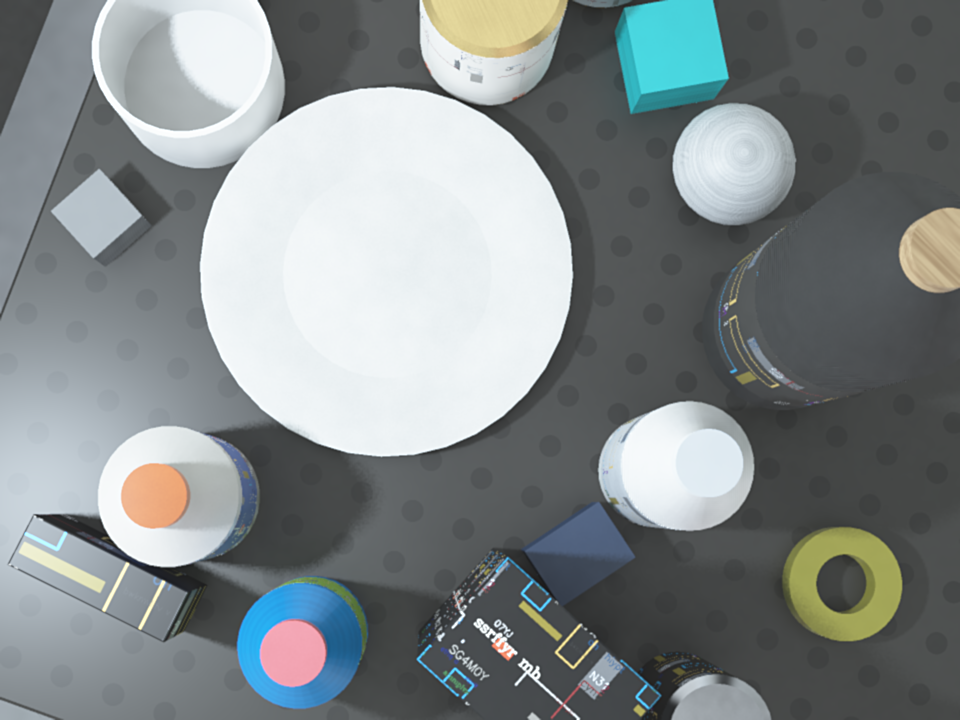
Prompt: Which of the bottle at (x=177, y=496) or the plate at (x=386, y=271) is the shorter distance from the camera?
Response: bottle

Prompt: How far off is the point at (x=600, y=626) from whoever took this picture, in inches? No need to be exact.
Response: 37

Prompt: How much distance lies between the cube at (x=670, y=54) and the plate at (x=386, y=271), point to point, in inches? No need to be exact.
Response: 8

